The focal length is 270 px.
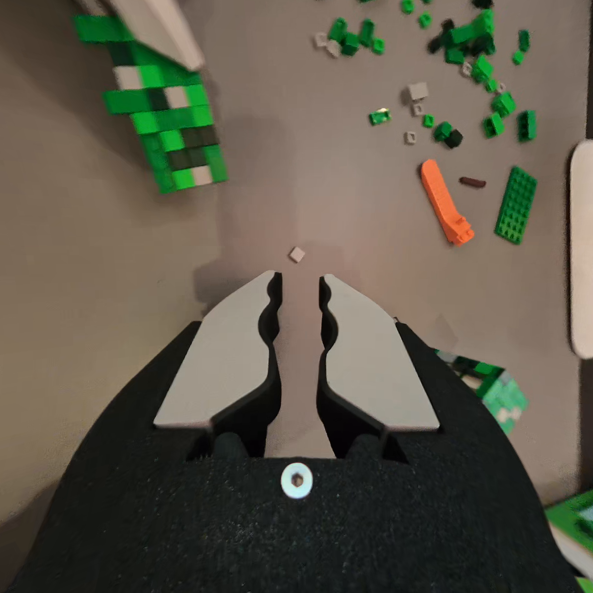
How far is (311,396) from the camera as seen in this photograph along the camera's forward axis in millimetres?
190

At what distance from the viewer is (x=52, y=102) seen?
13.7cm

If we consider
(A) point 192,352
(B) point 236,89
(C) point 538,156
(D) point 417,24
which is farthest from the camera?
(C) point 538,156

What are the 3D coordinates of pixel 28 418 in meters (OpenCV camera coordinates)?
(-0.139, 0.063, 0.140)

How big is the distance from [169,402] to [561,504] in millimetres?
420

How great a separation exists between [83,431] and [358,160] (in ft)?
0.792

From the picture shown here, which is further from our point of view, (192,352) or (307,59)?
(307,59)

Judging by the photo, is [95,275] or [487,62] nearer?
[95,275]

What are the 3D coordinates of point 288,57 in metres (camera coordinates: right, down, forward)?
(-0.005, -0.155, 0.173)

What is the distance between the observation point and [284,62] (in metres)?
0.173

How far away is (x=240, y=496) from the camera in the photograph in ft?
0.155

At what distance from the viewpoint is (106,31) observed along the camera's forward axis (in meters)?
0.105

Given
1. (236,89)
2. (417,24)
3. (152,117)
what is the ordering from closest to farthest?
1. (152,117)
2. (236,89)
3. (417,24)

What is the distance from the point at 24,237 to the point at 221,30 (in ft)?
0.527

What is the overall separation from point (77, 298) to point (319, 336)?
0.474 feet

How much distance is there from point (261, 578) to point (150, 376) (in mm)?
53

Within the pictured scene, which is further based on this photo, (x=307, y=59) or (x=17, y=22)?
(x=307, y=59)

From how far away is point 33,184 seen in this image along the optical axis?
0.137 meters

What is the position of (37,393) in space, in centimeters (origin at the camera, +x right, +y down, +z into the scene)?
(-13.5, 5.1, 14.1)

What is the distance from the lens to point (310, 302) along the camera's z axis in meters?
0.187

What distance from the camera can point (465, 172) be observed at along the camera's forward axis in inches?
8.83

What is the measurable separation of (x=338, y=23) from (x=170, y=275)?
0.663ft

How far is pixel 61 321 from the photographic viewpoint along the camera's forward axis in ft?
0.469
